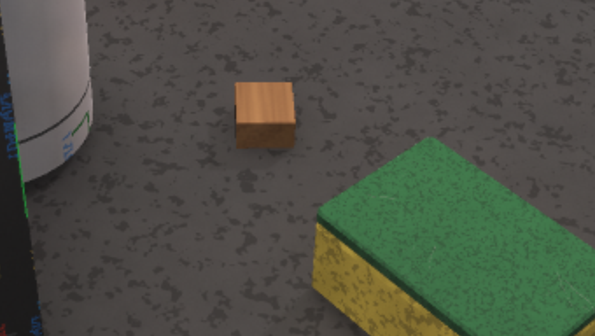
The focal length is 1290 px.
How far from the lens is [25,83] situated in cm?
45.2

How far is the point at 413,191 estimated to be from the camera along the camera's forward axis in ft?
1.443

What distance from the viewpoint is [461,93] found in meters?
0.539

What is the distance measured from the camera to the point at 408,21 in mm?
573

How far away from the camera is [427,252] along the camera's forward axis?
0.420 metres

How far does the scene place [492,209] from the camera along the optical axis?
1.429 feet

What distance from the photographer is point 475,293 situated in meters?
0.409

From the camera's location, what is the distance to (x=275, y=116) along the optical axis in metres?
0.503
